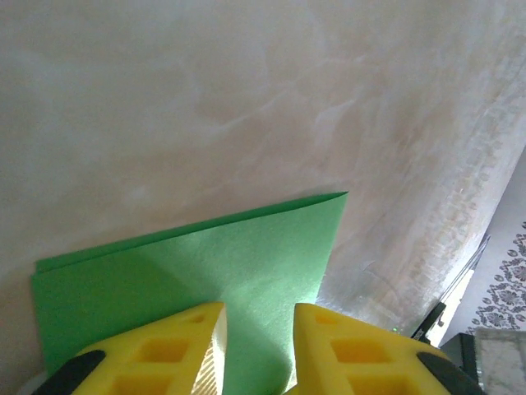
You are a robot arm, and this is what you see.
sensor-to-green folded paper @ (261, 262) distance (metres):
0.102
